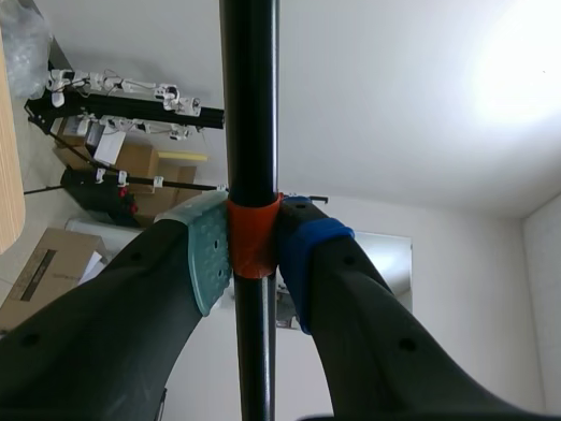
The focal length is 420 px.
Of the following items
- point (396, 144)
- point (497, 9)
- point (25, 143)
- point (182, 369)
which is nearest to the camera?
point (497, 9)

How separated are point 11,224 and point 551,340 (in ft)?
7.814

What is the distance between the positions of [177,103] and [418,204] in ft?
4.877

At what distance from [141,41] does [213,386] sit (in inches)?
65.73

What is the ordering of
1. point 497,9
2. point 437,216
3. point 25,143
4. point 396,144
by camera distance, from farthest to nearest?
point 437,216 → point 396,144 → point 25,143 → point 497,9

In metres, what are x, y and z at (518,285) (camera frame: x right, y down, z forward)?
(1.333, 0.419, 2.306)

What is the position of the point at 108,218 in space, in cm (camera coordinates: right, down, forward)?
(-93.2, 4.3, 230.2)

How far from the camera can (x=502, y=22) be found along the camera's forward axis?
1274 millimetres

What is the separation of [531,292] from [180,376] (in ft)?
6.391

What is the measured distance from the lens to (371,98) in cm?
168.2

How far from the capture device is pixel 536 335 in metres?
2.200

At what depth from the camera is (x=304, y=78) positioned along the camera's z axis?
1646 millimetres

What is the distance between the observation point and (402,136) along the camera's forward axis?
188.1cm

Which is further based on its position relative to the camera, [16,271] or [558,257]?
[558,257]

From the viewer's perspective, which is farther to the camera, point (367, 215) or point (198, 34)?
point (367, 215)

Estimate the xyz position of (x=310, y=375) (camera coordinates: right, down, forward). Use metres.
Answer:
(0.155, 0.861, 2.209)

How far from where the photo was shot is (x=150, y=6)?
1439mm

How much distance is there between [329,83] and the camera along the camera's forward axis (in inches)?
64.90

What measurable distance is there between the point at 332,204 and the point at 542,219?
3.790 feet

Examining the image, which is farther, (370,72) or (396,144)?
(396,144)

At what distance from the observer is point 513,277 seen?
2.321m

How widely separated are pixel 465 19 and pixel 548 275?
1504mm

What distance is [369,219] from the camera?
2.473 metres
